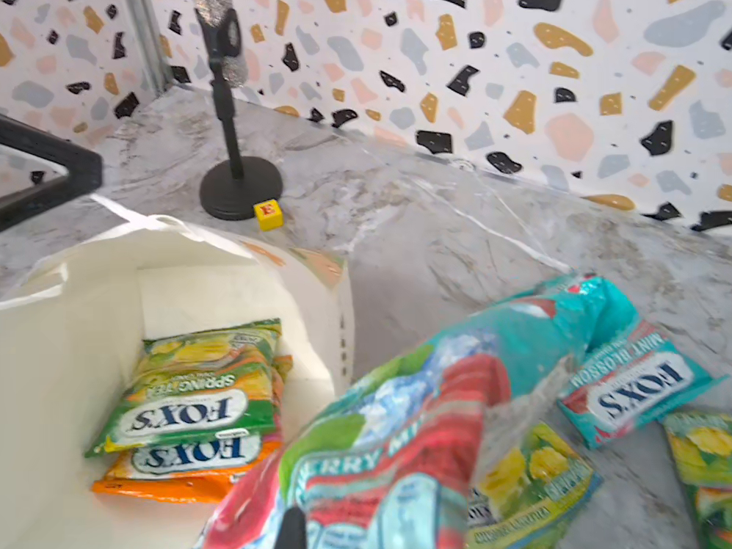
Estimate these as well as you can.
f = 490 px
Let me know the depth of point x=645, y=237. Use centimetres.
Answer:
Depth: 60.8 centimetres.
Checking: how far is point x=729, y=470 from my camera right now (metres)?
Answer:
It's roughly 0.406 metres from the lens.
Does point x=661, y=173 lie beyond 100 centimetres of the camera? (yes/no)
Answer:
no
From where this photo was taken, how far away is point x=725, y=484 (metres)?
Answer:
That's 0.402 metres.
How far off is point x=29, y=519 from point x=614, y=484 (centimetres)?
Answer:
Somewhere around 42.6 centimetres.
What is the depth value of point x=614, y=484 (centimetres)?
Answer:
Around 42.9 centimetres.
